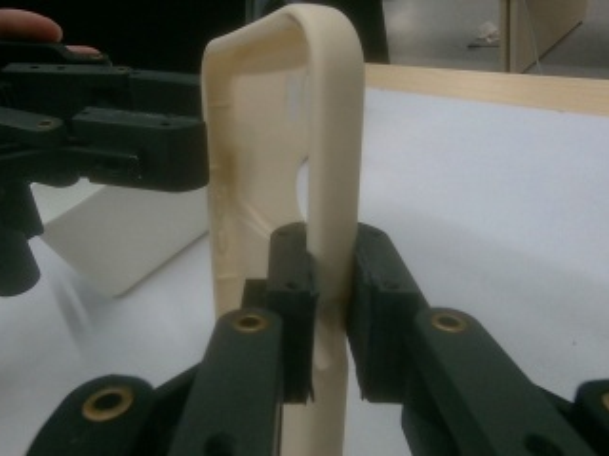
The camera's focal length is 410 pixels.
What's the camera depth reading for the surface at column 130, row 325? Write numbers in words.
thirty-two centimetres
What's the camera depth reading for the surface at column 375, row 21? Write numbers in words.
one hundred thirty-nine centimetres
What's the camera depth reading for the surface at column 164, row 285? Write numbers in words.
thirty-four centimetres
